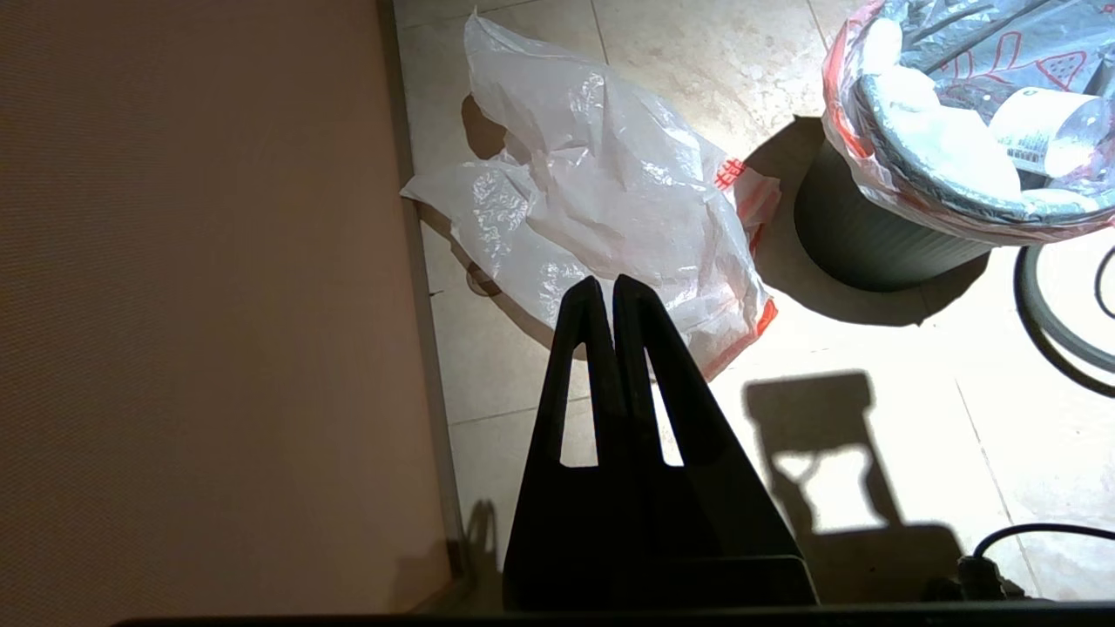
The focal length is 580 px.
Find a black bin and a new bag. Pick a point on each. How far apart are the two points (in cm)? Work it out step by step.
Black bin: pixel (871, 243), depth ≈ 57.6 cm
New bag: pixel (601, 191), depth ≈ 59.2 cm
Difference in the image plane ≈ 27.9 cm
Depth difference = 59.2 - 57.6 = 1.6 cm
Straight-line distance = √(difference in the image plane² + depth difference²) = √(27.9² + 1.6²) = 27.9 cm
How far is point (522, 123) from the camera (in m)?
0.665
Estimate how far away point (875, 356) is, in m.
0.689
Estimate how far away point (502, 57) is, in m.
0.667
